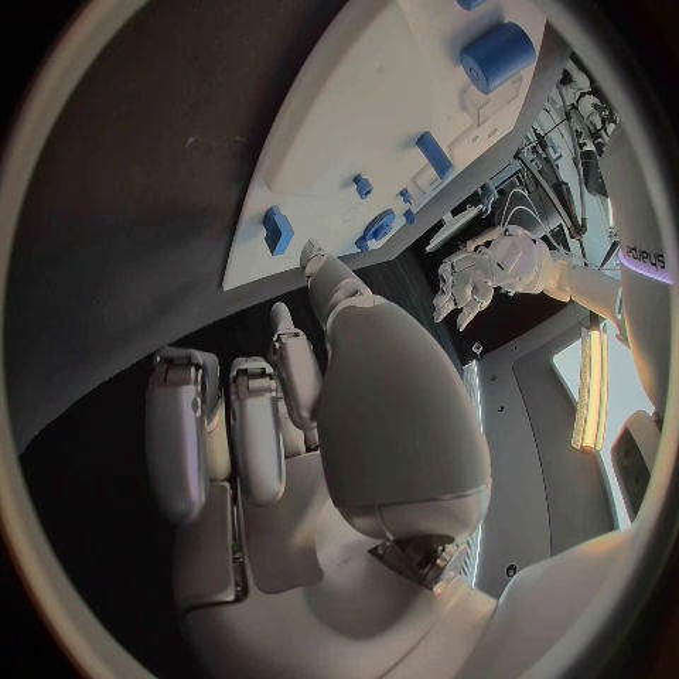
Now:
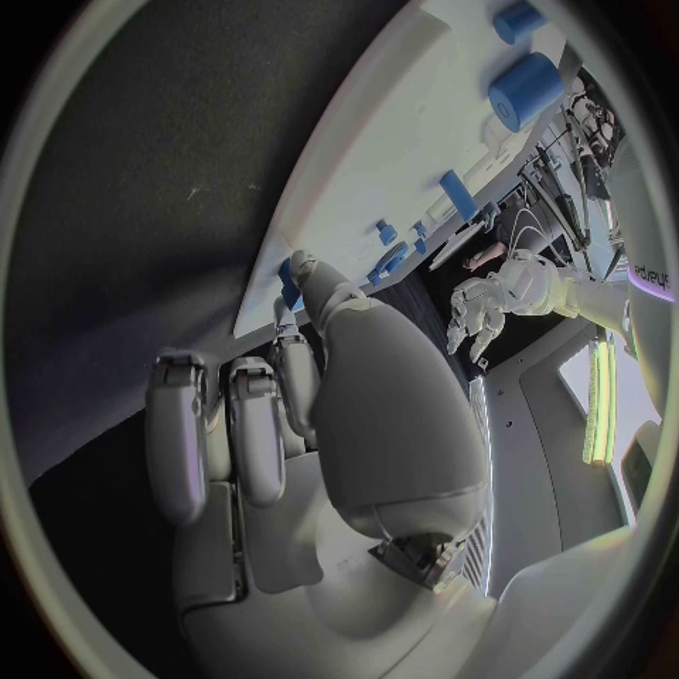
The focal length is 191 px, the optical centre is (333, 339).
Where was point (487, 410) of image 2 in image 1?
[480, 396]
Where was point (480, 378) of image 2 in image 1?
[474, 363]
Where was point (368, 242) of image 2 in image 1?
[350, 200]
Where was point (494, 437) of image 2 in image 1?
[486, 422]
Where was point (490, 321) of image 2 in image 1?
[477, 293]
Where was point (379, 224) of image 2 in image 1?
[356, 178]
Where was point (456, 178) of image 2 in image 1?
[432, 140]
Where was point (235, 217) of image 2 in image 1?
[223, 166]
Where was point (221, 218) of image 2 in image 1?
[211, 166]
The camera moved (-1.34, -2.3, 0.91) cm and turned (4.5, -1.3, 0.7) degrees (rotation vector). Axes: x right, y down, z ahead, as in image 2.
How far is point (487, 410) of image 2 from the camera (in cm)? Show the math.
Match in image 1: (480, 396)
Lens distortion: too large to triangulate
Depth ≈ 200.5 cm
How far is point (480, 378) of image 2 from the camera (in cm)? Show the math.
Match in image 1: (474, 363)
Lens distortion: too large to triangulate
Depth ≈ 268.7 cm
